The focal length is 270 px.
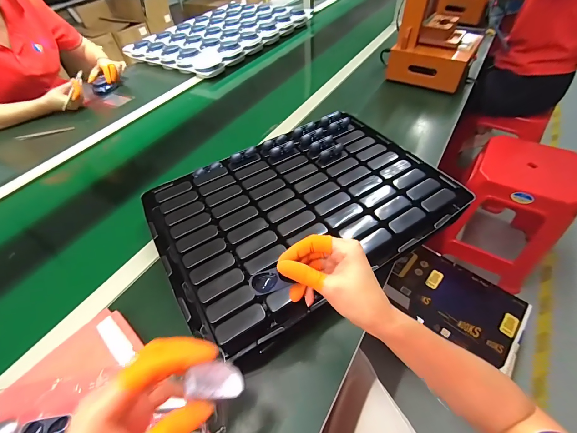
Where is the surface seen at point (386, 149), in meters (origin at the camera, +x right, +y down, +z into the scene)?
(0.190, -0.130, 0.533)

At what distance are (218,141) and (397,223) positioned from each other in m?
0.525

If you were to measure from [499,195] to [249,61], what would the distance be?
3.388ft

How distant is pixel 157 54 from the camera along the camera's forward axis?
1.035 metres

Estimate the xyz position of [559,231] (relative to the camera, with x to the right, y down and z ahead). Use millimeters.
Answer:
(892, 50, 901)

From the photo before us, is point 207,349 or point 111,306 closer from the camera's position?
point 207,349

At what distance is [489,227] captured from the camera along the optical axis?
131.5 cm

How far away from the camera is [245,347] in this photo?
1.162ft

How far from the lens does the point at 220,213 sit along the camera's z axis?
45.7cm

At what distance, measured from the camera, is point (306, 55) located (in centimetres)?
145.9

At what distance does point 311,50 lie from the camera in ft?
4.703

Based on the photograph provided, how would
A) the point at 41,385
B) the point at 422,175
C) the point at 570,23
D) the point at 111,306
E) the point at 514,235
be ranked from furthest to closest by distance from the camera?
the point at 514,235 → the point at 570,23 → the point at 422,175 → the point at 111,306 → the point at 41,385

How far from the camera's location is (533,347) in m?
1.007

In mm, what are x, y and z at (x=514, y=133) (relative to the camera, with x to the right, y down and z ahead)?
(990, -361, 1197)

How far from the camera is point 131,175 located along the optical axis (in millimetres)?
1118

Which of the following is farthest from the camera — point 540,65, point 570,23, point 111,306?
point 540,65

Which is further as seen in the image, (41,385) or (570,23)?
(570,23)

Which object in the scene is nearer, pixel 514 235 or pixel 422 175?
pixel 422 175

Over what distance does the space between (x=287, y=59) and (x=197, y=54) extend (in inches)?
24.10

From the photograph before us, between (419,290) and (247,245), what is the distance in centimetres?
82.1

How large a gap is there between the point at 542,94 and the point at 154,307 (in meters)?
1.501

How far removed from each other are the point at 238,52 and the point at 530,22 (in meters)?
1.038

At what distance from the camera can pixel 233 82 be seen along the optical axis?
3.421 feet
